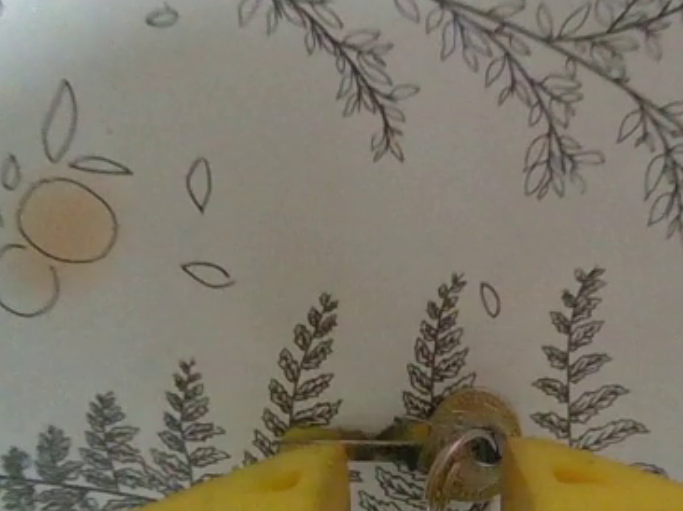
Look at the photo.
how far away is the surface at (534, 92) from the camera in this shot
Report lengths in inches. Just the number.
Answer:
3.8
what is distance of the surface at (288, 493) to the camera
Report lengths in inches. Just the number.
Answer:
3.1
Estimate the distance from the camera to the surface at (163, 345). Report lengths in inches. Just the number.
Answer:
4.1
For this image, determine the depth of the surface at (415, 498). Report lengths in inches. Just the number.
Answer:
4.3
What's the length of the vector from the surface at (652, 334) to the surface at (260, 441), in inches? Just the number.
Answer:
2.3
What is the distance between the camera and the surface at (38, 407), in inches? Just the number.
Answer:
4.2
